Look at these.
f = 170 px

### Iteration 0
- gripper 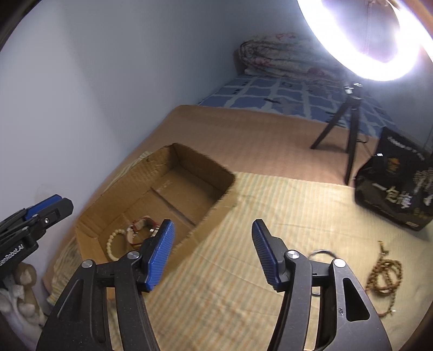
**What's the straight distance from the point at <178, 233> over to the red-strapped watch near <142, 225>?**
6.8 cm


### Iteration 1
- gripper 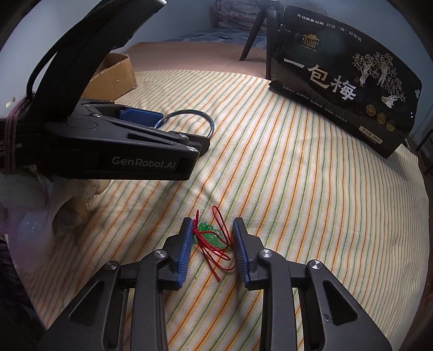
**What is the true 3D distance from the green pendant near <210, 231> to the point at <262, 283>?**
6.1 cm

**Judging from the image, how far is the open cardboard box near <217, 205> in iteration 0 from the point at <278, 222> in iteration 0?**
11.0 cm


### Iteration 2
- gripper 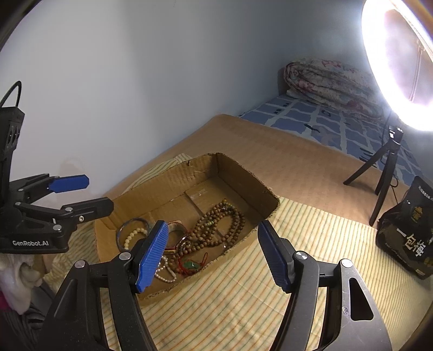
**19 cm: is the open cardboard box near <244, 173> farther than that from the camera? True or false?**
true

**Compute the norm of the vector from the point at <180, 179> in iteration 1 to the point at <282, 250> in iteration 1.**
9.1 cm

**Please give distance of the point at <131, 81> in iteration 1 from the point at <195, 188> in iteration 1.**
24.3 cm

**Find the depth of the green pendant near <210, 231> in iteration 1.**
12.0 cm

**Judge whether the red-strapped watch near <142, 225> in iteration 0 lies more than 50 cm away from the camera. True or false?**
false

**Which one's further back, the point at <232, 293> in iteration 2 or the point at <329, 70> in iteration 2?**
the point at <329, 70> in iteration 2

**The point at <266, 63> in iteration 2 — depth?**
70.1 cm

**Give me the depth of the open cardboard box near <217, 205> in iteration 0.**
20.7 cm

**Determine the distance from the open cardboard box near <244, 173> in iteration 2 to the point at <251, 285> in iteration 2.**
17.9 cm

